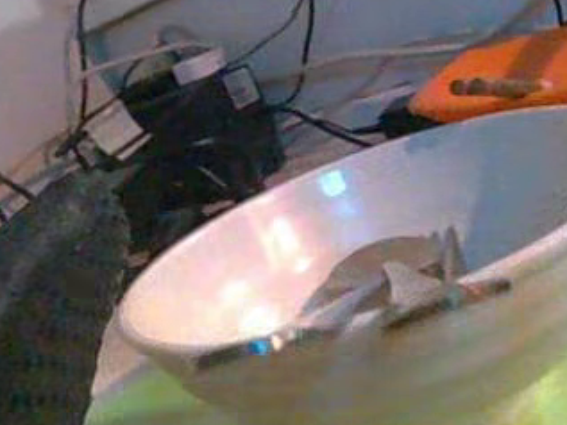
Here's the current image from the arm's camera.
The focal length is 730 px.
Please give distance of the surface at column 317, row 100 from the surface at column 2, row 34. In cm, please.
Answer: approximately 33.5 cm
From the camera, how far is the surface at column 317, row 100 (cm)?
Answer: approximately 68.2 cm
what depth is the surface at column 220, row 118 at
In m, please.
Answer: approximately 0.644 m
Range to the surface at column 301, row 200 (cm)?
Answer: approximately 29.4 cm
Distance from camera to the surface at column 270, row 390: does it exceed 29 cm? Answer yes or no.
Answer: no
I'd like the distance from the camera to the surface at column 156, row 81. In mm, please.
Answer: approximately 673 mm
